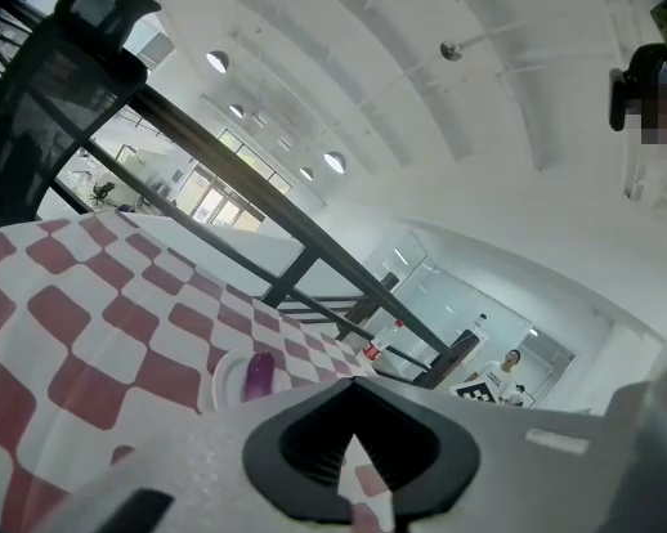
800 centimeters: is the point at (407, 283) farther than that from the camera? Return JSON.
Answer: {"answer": false}
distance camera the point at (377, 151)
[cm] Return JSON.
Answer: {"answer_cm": 416}
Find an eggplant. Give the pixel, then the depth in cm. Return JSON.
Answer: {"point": [260, 374], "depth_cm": 30}
